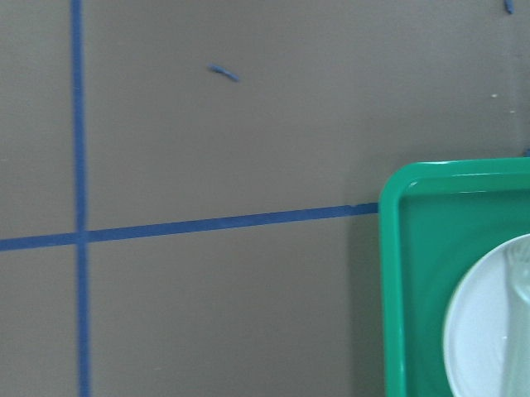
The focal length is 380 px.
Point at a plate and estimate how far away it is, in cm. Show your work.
Position in the image: (475, 328)
Edges: (448, 308), (506, 318)
Span in pixels = √((506 − 448)² + (318 − 308)²) = 59 px
True span ≈ 4.8 cm
Depth = focal length × true span ÷ span in pixels = 380 × 4.8 ÷ 59 = 30.9 cm
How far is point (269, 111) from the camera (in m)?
0.33
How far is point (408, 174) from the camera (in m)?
0.30
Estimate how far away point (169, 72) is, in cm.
32.0
